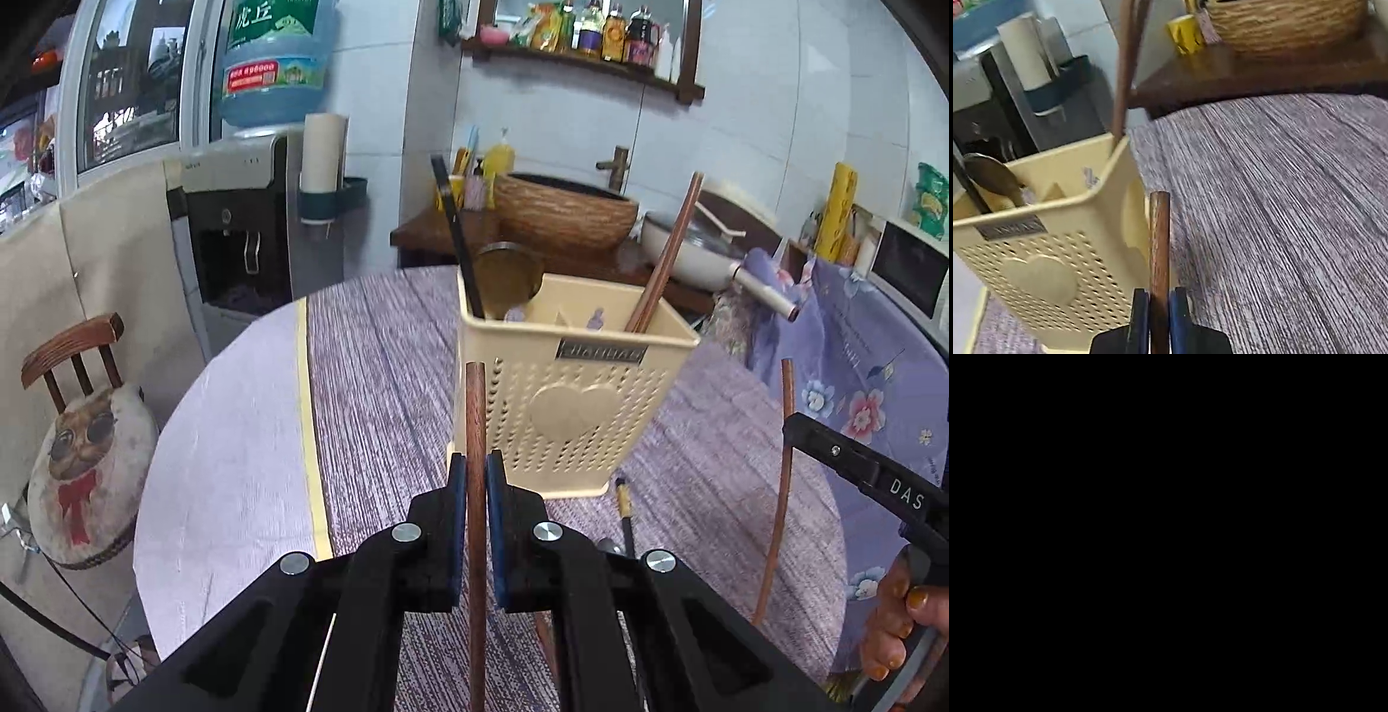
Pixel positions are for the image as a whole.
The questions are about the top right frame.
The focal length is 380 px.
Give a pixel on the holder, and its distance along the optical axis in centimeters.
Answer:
(1058, 265), 21.4 centimeters

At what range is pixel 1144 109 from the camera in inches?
38.48

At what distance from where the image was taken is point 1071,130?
965mm

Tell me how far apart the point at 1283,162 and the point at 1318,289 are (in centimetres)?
19.1

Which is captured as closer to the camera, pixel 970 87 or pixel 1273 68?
pixel 1273 68

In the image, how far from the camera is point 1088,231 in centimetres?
19.3

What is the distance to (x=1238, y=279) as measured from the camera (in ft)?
0.994

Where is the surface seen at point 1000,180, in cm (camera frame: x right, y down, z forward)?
(-12.6, 0.1, 26.3)

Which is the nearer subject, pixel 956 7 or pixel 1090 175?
pixel 1090 175

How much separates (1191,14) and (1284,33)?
447 mm

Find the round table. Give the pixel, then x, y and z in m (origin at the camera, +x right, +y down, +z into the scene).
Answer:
(1374, 265), at (0.161, 0.067, 0.263)

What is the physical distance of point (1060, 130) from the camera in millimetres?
932

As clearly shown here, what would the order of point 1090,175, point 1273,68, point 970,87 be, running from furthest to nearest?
point 970,87 > point 1273,68 > point 1090,175

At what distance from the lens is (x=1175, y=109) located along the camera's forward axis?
0.897 metres

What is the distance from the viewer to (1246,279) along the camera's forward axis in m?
0.302

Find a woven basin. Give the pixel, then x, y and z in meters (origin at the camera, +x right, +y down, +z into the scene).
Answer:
(1286, 13), at (0.220, -0.312, 0.652)

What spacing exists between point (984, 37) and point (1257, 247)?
2.773ft

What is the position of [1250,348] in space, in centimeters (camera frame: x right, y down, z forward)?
(5.7, 11.9, 24.5)

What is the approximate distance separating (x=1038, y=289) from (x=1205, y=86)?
0.638m

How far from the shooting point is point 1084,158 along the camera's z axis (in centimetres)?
25.0
